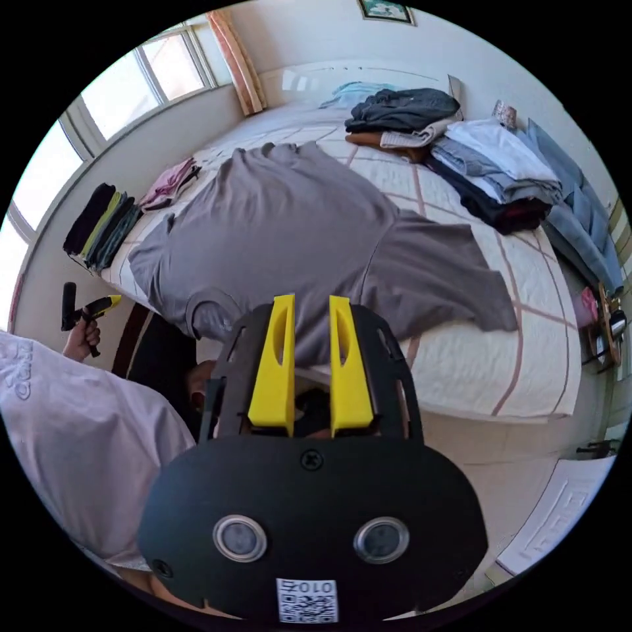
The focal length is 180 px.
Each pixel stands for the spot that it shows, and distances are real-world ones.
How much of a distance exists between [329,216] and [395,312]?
0.717ft

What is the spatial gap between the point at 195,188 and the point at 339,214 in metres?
0.627

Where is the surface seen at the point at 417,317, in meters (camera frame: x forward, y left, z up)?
(0.225, -0.134, 0.006)

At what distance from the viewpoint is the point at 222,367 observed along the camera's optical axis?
7.5 cm

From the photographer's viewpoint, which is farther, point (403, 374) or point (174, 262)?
point (174, 262)

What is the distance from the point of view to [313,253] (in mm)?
293

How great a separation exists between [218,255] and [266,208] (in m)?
0.144

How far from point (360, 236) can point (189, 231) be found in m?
0.410

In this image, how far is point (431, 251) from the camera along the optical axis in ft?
0.819

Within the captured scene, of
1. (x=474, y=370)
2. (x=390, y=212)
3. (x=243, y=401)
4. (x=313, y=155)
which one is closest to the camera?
(x=243, y=401)

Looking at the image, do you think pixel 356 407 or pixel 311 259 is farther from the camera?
pixel 311 259

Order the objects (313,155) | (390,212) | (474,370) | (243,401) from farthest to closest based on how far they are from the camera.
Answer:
(313,155) > (390,212) > (474,370) > (243,401)

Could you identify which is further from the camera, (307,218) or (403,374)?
(307,218)

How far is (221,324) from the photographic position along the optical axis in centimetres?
30.9

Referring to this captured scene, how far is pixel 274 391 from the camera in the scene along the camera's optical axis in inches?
2.67

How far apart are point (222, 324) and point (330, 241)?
0.782ft

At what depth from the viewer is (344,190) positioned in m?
0.346

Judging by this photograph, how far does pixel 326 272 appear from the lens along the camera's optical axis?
0.914 ft

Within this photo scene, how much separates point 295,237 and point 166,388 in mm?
509

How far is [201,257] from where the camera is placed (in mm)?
335

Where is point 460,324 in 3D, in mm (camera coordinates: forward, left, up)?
(221, -209, -3)

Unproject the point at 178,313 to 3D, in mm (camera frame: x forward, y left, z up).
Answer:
(349, 316, 20)

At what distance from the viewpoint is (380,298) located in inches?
9.71
